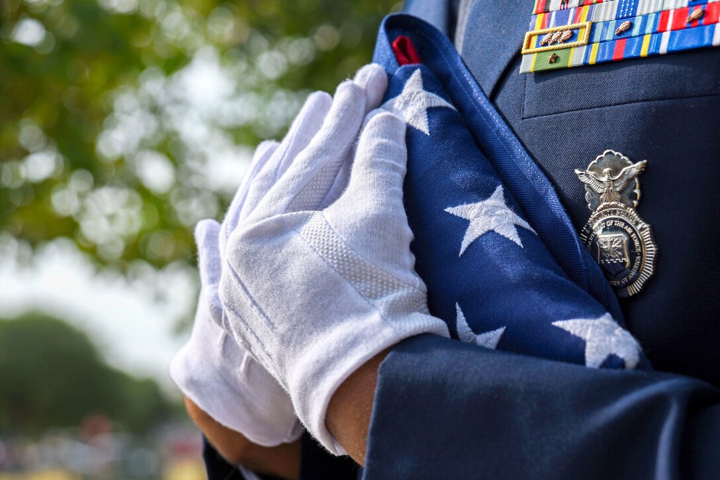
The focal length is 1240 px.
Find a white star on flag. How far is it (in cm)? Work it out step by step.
Position in the image: (490, 219)
Edge pixels: (445, 210), (531, 227)
Size in the image = √((531 - 445)² + (227 - 210)²) = 88 px
Physical size ≈ 4.4 cm
Depth = focal length × physical size / size in the image = 1240 × 4.4 / 88 = 62.0 cm
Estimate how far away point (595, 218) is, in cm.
63.1
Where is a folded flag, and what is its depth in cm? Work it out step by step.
Position in the image: (488, 239)
Edge pixels: (376, 55), (589, 366)
Size in the image = √((589 - 376)² + (366 - 55)²) = 377 px
Physical size ≈ 18.7 cm
Depth = focal length × physical size / size in the image = 1240 × 18.7 / 377 = 61.5 cm
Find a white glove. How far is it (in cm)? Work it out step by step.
Position in the image: (208, 341)
Edge pixels: (217, 420), (309, 96)
Size in the image = √((309 - 217)² + (420 - 96)²) = 337 px
Physical size ≈ 19.4 cm
Depth = focal length × physical size / size in the image = 1240 × 19.4 / 337 = 71.4 cm
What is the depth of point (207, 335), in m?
0.73
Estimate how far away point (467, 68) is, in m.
0.71
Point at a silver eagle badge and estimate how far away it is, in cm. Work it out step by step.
Position in the image: (617, 222)
Edge pixels: (605, 151), (630, 295)
Size in the image = √((630 - 605)² + (295 - 151)²) = 146 px
Physical size ≈ 7.4 cm
Depth = focal length × physical size / size in the image = 1240 × 7.4 / 146 = 62.8 cm
